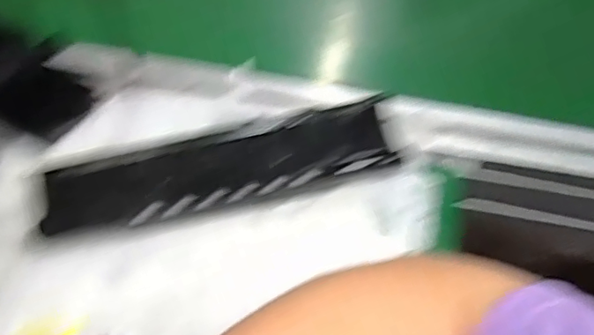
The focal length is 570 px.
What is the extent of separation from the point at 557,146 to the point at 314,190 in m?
0.183

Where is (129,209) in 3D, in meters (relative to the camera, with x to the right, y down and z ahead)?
(-0.111, 0.028, 0.376)

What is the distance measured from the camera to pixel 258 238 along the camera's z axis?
37.4 centimetres

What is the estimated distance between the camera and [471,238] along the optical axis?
100.5cm

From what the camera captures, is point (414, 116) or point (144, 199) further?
point (414, 116)

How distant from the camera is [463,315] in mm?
249

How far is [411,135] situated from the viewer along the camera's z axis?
41.8 cm

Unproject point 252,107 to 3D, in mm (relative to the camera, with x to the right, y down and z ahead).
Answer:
(-34, -46, 436)

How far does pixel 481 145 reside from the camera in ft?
1.368

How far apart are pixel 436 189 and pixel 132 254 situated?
0.668 feet

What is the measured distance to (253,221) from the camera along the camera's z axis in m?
0.380

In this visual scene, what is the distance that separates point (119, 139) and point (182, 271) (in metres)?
0.114

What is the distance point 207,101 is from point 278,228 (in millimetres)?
127

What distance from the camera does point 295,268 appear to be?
1.190ft

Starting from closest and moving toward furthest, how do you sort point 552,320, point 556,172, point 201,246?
point 552,320 → point 201,246 → point 556,172

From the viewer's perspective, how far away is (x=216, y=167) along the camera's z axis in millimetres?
393

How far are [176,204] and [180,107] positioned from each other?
0.294 feet

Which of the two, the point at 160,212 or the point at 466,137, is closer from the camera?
the point at 160,212

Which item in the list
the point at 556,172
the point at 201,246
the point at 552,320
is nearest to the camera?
the point at 552,320

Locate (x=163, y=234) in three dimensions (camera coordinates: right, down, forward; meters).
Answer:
(-0.087, 0.044, 0.372)

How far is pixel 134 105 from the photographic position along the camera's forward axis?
435 millimetres
